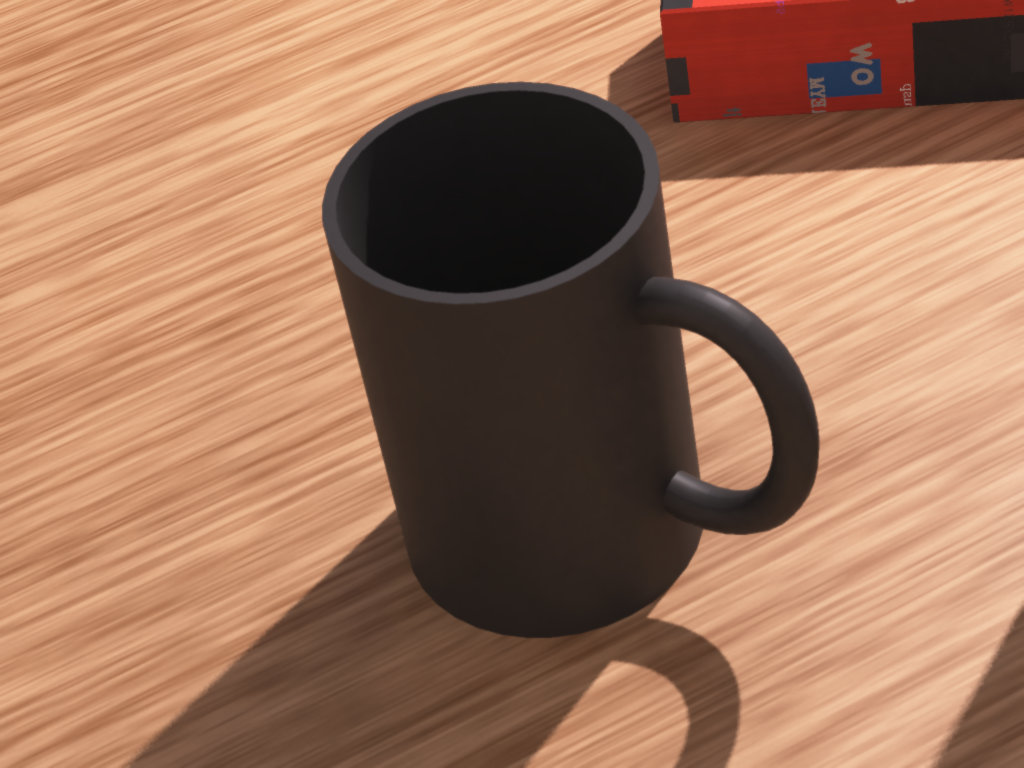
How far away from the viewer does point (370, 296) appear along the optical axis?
0.51 metres

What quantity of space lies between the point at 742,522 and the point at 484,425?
64 mm

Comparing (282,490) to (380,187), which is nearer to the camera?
(380,187)

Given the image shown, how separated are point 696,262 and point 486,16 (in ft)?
0.43

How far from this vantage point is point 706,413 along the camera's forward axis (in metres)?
0.61

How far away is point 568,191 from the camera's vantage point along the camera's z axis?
56.2 centimetres

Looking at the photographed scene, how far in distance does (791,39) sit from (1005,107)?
0.06 m

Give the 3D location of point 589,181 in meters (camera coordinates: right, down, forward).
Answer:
(0.017, -0.045, 0.556)

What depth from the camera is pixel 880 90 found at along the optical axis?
68.1 cm

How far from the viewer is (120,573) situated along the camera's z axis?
0.60 meters

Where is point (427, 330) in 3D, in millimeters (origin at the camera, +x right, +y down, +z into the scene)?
(-17, -11, 507)

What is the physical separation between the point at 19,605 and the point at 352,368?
10.4 centimetres

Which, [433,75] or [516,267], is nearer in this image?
[516,267]

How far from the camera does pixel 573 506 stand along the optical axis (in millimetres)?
541

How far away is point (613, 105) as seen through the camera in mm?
537

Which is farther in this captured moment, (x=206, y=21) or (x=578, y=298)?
(x=206, y=21)

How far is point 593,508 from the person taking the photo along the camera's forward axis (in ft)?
1.78
